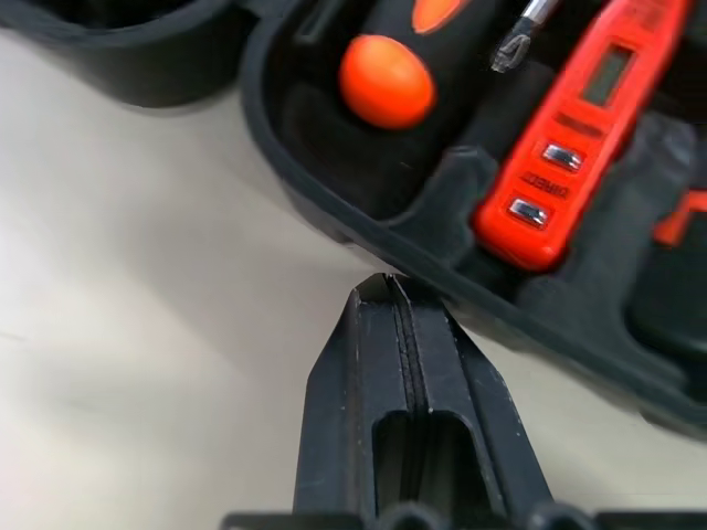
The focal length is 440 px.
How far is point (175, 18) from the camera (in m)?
0.09
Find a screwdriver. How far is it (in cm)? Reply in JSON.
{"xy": [415, 44], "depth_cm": 10.3}
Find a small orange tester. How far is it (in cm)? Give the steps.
Position in the image: (568, 146)
Endpoints: (544, 100), (621, 143)
Size in pixels = √((621 − 544)² + (143 − 100)²) = 88 px
Actual size ≈ 2.0 cm
Distance from the camera = focal length × actual size ÷ size in pixels = 440 × 2.0 ÷ 88 = 10.0 cm
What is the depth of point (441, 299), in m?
0.08
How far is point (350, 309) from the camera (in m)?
0.08
